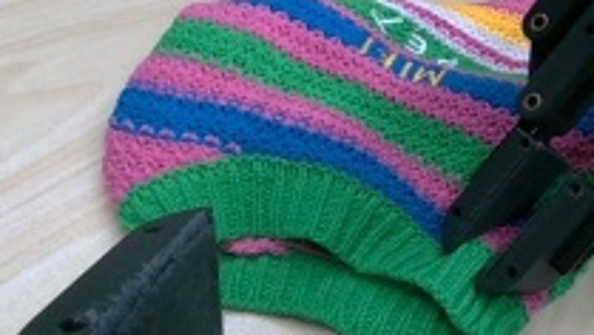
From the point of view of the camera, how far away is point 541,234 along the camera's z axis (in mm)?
146

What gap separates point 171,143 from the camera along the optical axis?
0.18 m

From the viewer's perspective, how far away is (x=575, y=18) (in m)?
0.16

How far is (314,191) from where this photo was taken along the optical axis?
16.7 centimetres

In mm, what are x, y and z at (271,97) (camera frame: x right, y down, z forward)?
(-7, -20, 184)

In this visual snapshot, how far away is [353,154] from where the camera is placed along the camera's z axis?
17.4cm

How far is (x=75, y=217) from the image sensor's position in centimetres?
18.0

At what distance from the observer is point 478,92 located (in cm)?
20.1

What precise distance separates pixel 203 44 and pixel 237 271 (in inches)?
2.77

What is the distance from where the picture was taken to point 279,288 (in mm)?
164

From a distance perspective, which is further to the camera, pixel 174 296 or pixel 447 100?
pixel 447 100

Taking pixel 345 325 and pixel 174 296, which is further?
pixel 345 325

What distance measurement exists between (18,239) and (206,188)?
0.05 meters

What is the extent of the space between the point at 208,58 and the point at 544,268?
0.372 feet

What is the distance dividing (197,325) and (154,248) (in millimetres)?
13

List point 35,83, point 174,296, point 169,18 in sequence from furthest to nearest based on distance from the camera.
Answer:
1. point 169,18
2. point 35,83
3. point 174,296

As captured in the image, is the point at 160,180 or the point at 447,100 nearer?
the point at 160,180

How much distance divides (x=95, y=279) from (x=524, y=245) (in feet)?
0.35

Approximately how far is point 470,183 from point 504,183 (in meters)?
0.01

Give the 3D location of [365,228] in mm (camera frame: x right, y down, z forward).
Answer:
(19, 16, 164)

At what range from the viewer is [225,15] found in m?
0.20

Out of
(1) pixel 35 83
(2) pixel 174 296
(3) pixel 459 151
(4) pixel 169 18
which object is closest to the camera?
(2) pixel 174 296

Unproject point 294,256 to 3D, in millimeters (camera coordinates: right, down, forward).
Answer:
(0, 24, 168)
